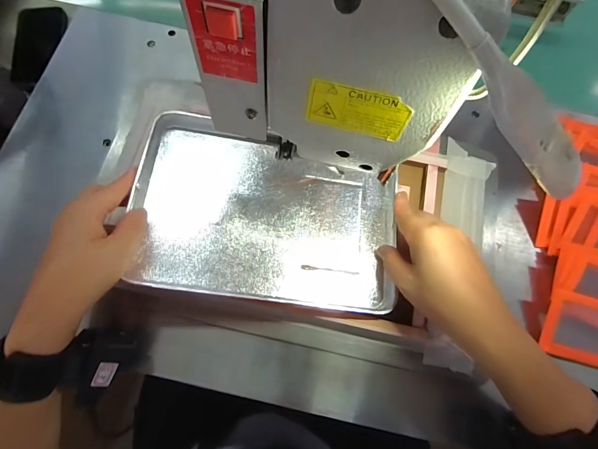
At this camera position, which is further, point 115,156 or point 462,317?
point 115,156

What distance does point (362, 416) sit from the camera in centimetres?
34.3

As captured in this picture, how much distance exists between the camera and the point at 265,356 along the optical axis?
0.347 metres

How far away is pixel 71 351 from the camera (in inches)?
11.43

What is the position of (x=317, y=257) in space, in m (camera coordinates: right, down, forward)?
(0.019, 0.033, 0.366)

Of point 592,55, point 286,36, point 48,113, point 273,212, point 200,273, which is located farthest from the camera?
point 592,55

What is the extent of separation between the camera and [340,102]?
21.1cm

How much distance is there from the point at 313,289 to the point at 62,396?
0.229 metres

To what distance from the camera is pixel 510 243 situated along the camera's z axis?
39.7 centimetres

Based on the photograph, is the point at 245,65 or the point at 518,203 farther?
the point at 518,203

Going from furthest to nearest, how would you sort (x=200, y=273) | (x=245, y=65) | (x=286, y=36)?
(x=200, y=273)
(x=245, y=65)
(x=286, y=36)

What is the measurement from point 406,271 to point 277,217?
137 mm

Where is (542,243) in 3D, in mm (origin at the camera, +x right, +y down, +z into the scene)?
(264, 21, 395)

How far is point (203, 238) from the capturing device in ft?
1.152

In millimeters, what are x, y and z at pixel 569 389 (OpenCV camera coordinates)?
(197, 120, 267)

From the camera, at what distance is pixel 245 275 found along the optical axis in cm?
34.6

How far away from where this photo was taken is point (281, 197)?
14.93 inches

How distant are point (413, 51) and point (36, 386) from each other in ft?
1.131

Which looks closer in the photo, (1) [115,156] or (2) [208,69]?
(2) [208,69]

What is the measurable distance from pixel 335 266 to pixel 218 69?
0.220 metres

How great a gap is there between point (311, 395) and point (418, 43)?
30.8 centimetres

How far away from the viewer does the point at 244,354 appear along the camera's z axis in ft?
1.127

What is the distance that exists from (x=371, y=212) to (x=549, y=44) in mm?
387
